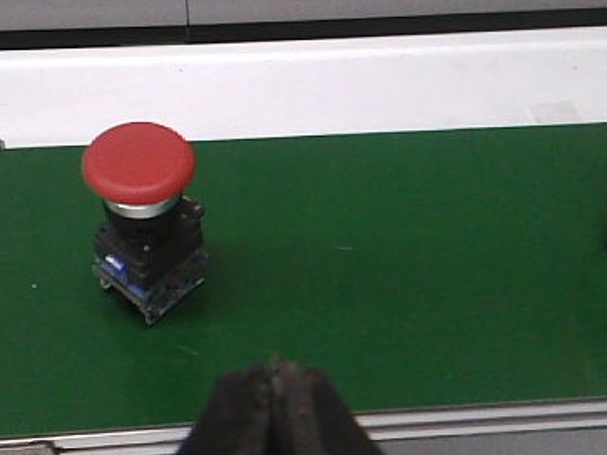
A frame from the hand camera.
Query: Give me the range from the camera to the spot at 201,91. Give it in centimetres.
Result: 51.1 centimetres.
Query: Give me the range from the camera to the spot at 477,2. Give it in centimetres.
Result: 55.7 centimetres.
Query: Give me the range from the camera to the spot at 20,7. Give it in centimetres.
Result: 51.1 centimetres.
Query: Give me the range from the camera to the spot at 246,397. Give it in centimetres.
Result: 10.4 centimetres.
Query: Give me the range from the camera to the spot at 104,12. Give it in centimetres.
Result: 52.3 centimetres.
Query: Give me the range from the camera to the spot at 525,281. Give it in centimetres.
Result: 34.5 centimetres.
